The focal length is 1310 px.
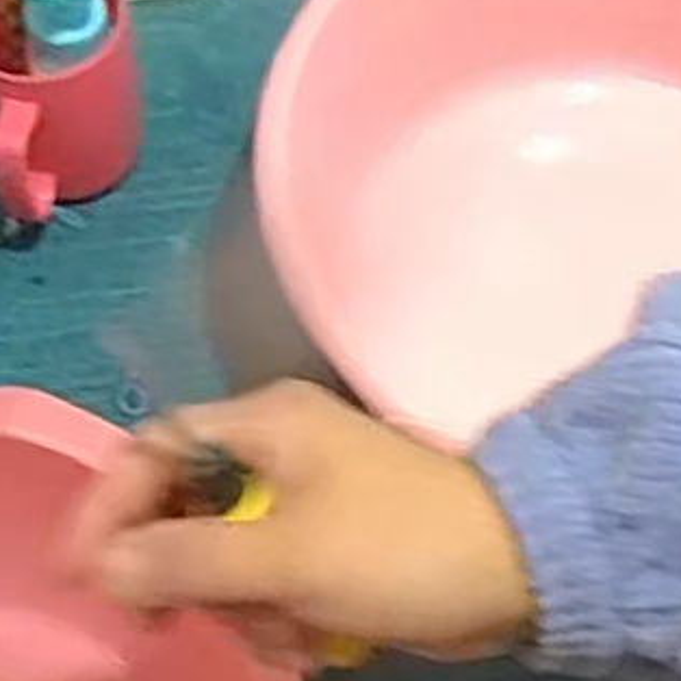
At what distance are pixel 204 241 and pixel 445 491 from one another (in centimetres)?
38.6

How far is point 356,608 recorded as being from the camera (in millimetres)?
320

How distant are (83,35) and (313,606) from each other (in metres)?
0.377

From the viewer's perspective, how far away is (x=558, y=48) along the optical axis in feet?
2.279

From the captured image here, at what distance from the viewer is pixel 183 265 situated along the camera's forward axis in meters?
0.681

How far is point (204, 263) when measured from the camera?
685 mm

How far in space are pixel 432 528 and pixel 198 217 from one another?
1.316 feet

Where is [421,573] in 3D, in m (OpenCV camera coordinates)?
(0.020, 0.057, 0.319)

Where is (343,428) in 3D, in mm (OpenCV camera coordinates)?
(1, 23, 336)

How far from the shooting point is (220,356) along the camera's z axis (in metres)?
0.662

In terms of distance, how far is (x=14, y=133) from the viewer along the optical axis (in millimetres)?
609

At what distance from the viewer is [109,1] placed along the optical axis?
624 mm

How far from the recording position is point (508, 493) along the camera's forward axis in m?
0.330

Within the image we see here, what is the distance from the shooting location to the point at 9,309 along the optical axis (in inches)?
26.03

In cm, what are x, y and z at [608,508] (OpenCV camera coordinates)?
(6.5, 4.1, 31.7)
